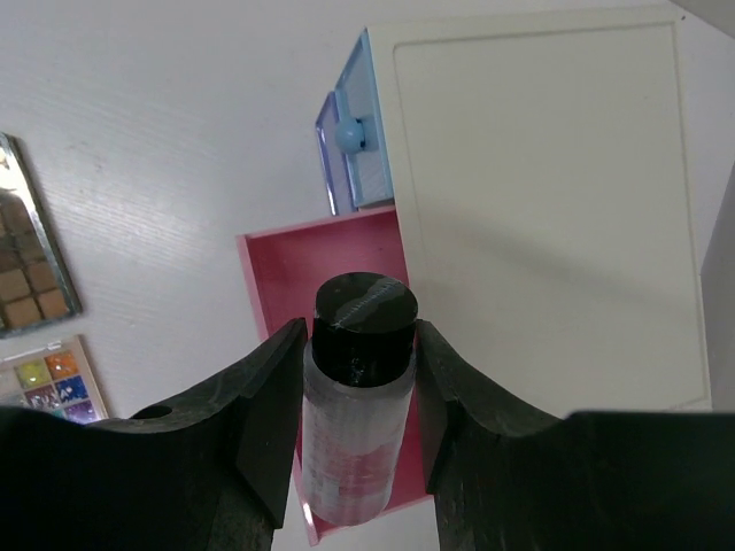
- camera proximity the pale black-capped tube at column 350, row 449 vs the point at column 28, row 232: The pale black-capped tube at column 350, row 449.
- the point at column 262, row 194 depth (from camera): 0.346 m.
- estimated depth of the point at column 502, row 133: 0.221 m.
